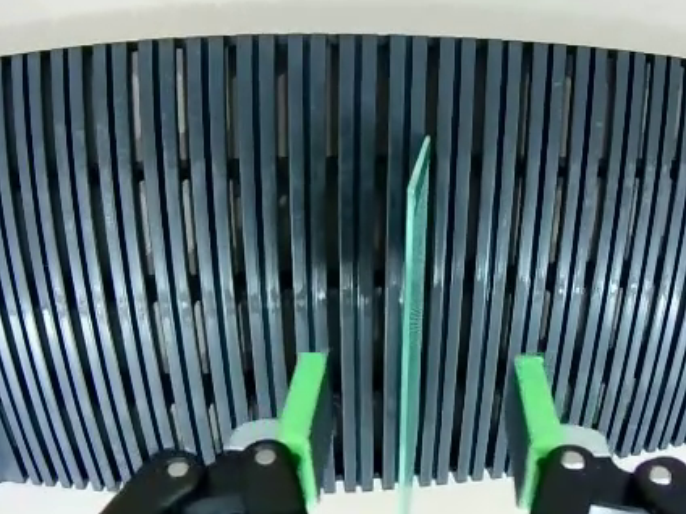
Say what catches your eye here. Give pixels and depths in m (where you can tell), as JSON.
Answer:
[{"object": "long black ribbed rack", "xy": [136, 243], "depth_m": 0.188}, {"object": "green BCB", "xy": [413, 291]}]

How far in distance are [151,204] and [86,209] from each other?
2.3cm

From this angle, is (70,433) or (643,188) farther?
(70,433)

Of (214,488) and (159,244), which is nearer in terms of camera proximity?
(214,488)

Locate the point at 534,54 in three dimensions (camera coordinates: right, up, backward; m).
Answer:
(0.062, 0.066, -0.174)

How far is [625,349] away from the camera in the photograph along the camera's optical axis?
216 mm

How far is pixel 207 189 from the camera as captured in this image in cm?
18.6

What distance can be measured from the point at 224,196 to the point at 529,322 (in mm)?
120

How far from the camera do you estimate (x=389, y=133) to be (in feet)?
0.593

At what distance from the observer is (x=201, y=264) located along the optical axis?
0.193 meters

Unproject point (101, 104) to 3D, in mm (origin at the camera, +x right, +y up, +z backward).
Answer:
(-79, 47, -171)

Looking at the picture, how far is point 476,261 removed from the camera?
20.0cm

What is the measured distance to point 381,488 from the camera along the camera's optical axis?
0.238m

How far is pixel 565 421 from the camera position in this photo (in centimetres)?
22.7

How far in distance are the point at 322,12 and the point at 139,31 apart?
6.5cm

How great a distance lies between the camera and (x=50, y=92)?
0.172 m

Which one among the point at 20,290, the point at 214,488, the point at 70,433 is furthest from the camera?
the point at 70,433

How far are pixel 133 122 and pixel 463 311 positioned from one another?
13.2 centimetres
